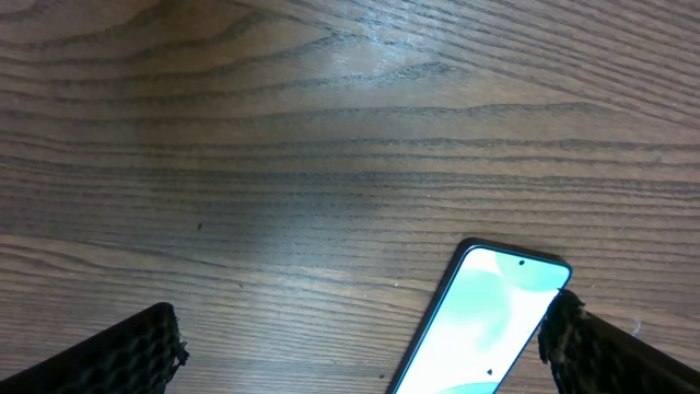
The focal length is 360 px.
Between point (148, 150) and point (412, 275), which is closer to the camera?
point (148, 150)

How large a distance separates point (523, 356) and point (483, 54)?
0.21 m

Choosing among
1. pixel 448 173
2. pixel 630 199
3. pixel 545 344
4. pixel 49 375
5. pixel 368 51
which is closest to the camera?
pixel 49 375

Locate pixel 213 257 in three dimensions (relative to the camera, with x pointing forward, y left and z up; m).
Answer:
(0.188, 0.073, -0.031)

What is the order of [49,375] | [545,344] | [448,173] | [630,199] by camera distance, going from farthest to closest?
[630,199]
[448,173]
[545,344]
[49,375]

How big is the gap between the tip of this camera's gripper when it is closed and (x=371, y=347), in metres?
0.15

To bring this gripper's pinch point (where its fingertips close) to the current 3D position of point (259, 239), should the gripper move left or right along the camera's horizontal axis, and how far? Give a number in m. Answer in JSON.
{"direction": "left", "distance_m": 0.047}

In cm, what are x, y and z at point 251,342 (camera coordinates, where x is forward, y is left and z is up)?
(21.5, 6.1, -8.7)

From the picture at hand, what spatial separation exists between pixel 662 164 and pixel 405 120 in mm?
157

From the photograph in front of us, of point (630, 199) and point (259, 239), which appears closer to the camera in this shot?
point (259, 239)

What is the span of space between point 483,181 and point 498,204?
0.059ft

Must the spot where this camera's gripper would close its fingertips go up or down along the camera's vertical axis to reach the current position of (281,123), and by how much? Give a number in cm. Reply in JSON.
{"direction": "up", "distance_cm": 6.9}

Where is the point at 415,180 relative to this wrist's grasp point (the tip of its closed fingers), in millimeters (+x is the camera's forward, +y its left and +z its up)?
(90, -34, 43)

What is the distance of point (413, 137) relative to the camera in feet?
0.58

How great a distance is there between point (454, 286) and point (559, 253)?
0.07m

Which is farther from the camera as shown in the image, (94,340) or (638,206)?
(638,206)

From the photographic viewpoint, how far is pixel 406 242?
20.0cm

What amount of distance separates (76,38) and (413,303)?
212mm

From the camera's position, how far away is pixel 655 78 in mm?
179

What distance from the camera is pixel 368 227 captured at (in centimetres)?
19.3

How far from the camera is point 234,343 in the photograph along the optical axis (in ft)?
0.70

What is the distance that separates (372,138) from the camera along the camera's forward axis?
6.81 inches

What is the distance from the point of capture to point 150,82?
150 mm

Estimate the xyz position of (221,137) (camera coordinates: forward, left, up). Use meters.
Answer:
(0.163, 0.060, 0.028)

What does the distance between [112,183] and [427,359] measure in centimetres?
20.8

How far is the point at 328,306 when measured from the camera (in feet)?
0.69

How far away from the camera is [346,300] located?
21.2 cm
